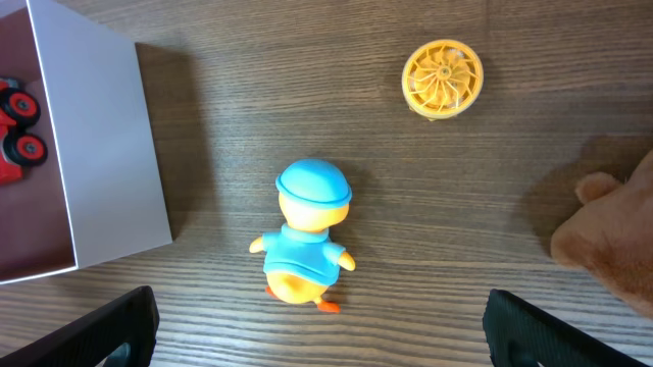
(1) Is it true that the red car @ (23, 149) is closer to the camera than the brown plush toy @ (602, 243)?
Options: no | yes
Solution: no
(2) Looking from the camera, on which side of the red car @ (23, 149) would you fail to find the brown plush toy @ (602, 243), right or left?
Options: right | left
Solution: left
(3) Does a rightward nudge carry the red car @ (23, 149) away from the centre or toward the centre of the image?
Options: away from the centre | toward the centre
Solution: toward the centre
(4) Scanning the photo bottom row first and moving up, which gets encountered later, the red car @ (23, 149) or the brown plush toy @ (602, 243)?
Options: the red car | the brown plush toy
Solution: the red car
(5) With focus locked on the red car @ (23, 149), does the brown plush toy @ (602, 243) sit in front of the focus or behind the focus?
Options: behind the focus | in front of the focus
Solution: in front of the focus
